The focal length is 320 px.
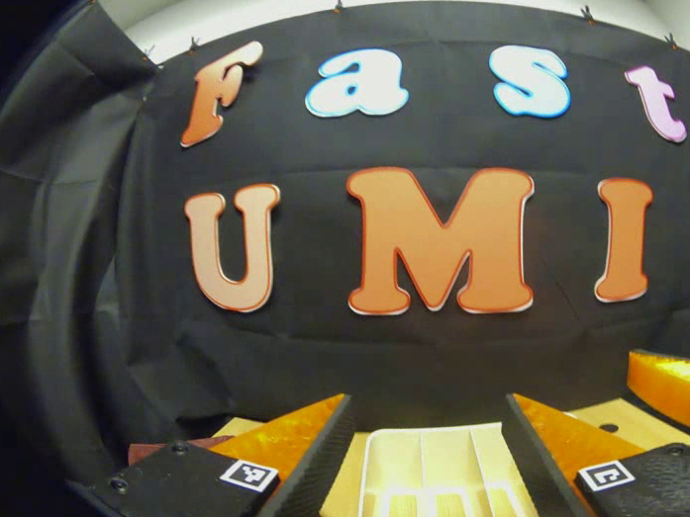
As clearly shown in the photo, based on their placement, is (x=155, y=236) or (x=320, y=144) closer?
(x=320, y=144)

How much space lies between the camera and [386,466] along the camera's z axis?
45.1 centimetres

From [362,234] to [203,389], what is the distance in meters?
0.711

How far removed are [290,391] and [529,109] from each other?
0.958m

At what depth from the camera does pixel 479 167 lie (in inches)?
22.97

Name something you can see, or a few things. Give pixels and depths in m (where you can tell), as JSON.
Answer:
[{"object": "white slotted bookshelf", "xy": [443, 492]}, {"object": "pale wooden table", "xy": [646, 423], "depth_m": 0.395}]

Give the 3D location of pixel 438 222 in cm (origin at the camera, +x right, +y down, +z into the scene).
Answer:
(18.1, -8.0, 59.7)

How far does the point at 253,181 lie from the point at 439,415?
2.513 feet

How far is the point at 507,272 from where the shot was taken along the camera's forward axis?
0.571 meters

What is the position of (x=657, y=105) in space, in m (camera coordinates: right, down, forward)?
(0.812, -0.505, 0.441)

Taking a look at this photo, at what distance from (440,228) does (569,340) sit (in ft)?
1.387

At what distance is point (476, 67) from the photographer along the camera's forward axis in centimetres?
57.9

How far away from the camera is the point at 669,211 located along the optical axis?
47.5 cm

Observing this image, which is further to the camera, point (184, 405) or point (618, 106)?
point (184, 405)

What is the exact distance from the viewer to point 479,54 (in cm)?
57.6

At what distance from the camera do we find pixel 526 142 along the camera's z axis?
56.2 centimetres

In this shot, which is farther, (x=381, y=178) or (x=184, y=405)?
(x=184, y=405)

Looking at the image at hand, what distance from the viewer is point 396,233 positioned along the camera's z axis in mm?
614
